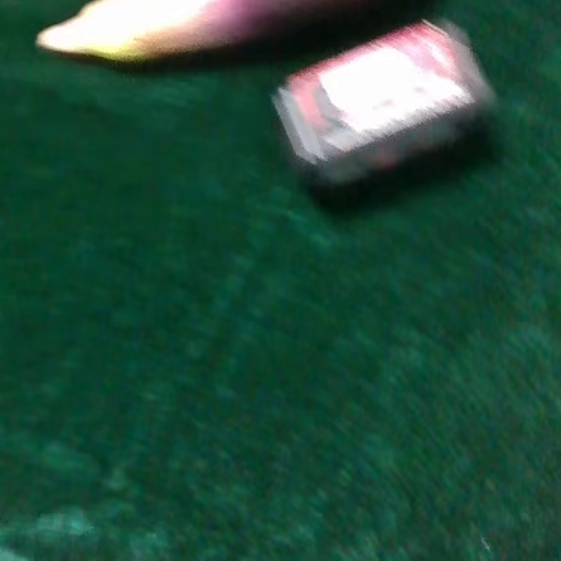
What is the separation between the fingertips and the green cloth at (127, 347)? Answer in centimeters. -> The straight-line distance between the gripper tips and the green cloth at (127, 347) is 27.9cm.
